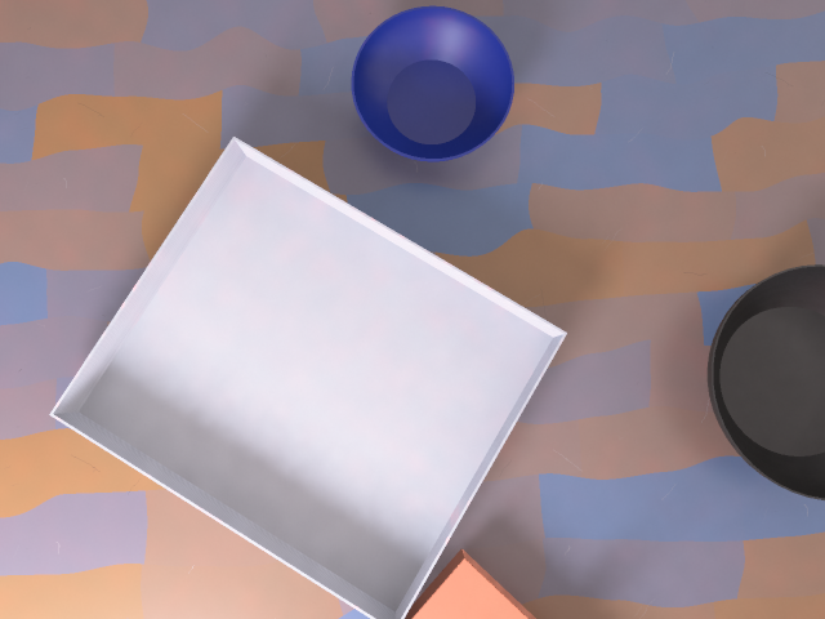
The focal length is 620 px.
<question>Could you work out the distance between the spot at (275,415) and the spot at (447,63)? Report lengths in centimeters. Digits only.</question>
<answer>31.7</answer>
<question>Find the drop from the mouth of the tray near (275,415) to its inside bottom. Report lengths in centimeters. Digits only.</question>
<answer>3.5</answer>
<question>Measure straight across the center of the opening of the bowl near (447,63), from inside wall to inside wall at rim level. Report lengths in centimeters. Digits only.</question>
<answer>12.1</answer>
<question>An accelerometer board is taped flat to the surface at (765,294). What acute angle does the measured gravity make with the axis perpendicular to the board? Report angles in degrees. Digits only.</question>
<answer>53</answer>
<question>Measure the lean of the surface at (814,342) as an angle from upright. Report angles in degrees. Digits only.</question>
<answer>90</answer>
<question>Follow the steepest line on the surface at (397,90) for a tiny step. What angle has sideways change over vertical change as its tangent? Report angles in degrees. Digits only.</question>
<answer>90</answer>
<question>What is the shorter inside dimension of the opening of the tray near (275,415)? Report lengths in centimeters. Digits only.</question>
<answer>23.9</answer>
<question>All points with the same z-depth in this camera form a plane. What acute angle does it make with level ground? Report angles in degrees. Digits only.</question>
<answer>7</answer>
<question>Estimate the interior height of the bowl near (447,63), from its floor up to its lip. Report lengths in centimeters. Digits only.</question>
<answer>3.3</answer>
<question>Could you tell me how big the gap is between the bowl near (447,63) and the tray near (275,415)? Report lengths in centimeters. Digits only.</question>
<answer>5.2</answer>
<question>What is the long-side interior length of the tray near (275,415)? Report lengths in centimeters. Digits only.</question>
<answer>28.6</answer>
